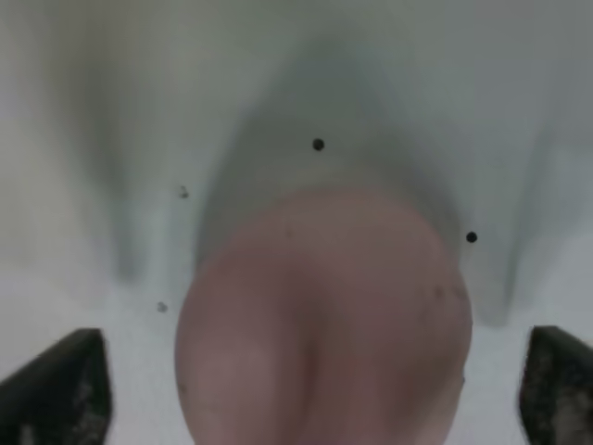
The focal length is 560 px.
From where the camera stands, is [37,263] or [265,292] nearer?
[265,292]

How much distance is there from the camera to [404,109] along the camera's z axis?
11.8 centimetres

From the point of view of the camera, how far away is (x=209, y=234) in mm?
131

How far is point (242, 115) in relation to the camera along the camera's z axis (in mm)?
121

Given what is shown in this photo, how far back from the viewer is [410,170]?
12.2cm

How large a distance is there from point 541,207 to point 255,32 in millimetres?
72

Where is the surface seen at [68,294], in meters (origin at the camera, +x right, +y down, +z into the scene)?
(-0.056, 0.017, 0.139)

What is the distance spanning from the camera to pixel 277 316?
0.105 m

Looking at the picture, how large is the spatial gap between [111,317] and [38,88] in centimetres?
5.7

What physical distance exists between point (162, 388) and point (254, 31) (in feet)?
0.306

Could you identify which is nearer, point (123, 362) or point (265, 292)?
point (265, 292)

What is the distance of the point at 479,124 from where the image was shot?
118 mm

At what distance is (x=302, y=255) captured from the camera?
0.108 meters

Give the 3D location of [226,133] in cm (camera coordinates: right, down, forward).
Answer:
(-1.5, -2.0, 12.2)

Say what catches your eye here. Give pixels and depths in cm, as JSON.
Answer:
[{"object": "peach", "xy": [324, 316], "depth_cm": 10.5}]

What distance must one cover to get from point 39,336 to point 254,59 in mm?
89

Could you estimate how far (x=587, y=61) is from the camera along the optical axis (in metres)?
0.112
